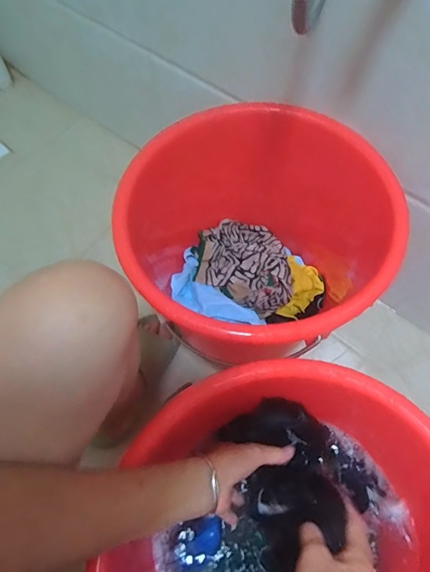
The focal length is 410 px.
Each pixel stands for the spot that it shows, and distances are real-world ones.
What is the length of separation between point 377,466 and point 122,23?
116.7cm

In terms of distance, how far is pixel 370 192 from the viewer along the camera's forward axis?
70.3 centimetres

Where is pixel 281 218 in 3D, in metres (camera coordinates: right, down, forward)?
(0.128, -0.131, 0.789)

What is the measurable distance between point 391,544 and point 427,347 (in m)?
0.404

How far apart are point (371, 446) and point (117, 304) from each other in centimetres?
39.3

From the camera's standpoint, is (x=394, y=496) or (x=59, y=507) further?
(x=394, y=496)

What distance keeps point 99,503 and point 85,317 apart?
14.6 cm

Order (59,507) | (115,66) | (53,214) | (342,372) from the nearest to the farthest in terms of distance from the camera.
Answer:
1. (59,507)
2. (342,372)
3. (53,214)
4. (115,66)

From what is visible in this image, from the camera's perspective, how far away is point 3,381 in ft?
0.987

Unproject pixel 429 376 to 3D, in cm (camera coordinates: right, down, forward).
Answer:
(41.4, 17.4, 78.6)

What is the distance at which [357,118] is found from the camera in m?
0.528

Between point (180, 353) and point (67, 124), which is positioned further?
point (67, 124)

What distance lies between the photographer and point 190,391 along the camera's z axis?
417mm

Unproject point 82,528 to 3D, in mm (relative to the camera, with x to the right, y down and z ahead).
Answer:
(-99, 182, 305)

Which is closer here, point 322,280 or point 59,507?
point 59,507

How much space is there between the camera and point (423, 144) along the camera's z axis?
0.509 m

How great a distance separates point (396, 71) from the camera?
45.8cm

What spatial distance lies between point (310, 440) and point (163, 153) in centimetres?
44.7

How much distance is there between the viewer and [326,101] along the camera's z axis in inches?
21.89

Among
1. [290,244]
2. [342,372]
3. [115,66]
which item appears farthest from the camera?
[115,66]

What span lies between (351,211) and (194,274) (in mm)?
312

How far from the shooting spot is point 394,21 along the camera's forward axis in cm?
43.2

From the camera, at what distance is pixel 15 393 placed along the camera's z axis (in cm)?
30.2
